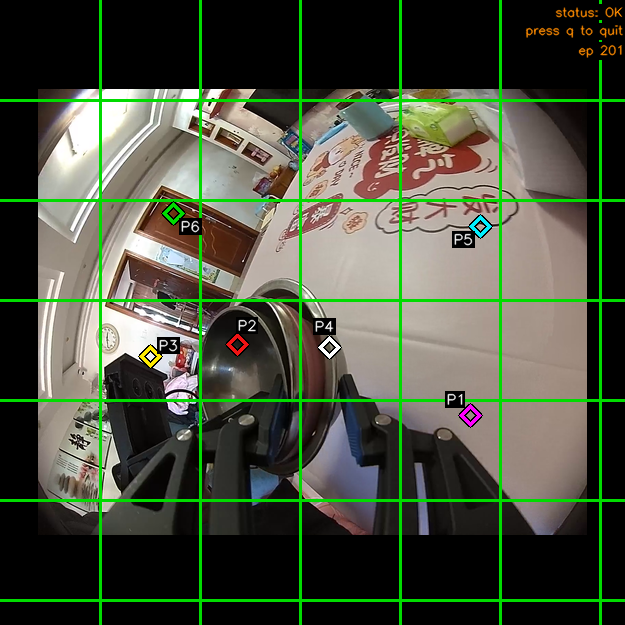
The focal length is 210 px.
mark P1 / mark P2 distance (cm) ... 21.0
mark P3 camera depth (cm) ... 259.0
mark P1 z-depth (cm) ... 13.2
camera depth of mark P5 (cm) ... 16.2
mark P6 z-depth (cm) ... 257.8
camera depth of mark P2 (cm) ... 16.4
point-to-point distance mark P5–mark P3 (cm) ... 376.0
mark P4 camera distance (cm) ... 11.6
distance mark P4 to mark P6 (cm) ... 391.3
